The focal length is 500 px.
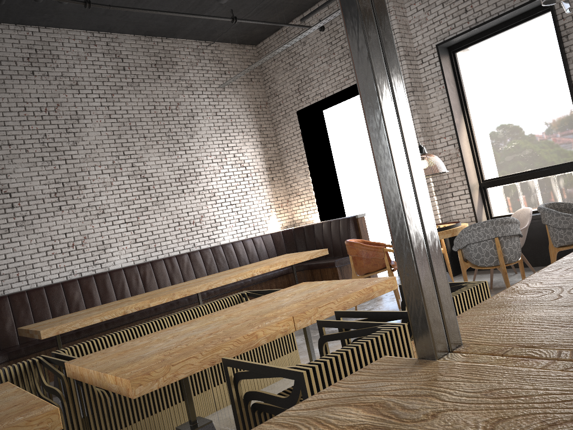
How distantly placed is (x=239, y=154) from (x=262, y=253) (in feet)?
6.71

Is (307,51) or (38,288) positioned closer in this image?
(38,288)

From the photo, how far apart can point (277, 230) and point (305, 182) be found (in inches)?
43.9

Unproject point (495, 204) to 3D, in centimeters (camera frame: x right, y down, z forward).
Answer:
(306, 0, 727)

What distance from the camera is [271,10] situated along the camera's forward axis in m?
8.78

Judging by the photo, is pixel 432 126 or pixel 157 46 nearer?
pixel 432 126

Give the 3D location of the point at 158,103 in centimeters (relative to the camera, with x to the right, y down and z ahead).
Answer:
(-224, -177, 865)

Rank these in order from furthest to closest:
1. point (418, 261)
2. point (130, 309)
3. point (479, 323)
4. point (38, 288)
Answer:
point (38, 288), point (130, 309), point (479, 323), point (418, 261)

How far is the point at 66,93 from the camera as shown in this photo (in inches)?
302

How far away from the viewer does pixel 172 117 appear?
8803mm

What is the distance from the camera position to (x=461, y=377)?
0.71 m

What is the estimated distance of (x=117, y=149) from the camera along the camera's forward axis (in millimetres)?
8054

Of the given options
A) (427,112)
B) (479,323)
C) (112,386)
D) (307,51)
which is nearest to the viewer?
(479,323)

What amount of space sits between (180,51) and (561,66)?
6.22 m

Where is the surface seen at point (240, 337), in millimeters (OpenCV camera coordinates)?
(-246, 706, 2644)

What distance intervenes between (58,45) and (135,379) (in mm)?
6979

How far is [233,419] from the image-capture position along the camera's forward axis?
140 inches

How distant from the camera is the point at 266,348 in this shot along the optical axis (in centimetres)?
417

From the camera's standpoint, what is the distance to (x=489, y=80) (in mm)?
7075

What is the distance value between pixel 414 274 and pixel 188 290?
547cm

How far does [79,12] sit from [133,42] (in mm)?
1225

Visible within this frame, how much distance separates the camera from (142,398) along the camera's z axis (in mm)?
3478

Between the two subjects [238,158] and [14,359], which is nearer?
[14,359]
